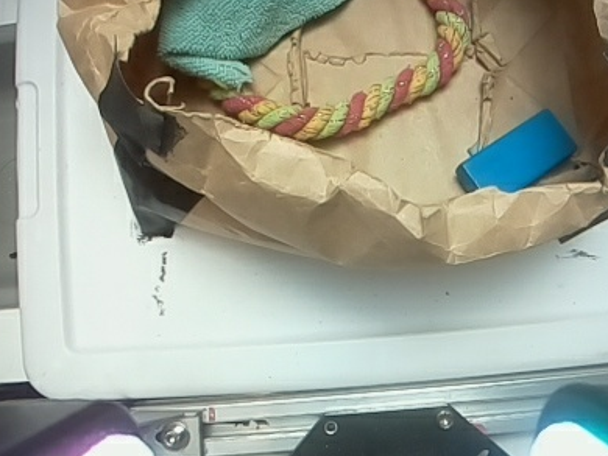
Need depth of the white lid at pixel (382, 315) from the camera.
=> 0.284 m
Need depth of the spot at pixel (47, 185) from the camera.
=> 0.304 m
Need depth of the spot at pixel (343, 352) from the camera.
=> 0.282 m
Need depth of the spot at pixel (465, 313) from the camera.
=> 0.282 m
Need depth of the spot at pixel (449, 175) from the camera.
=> 0.297 m
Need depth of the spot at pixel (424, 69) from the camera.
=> 0.299 m
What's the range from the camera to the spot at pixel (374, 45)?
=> 0.313 m
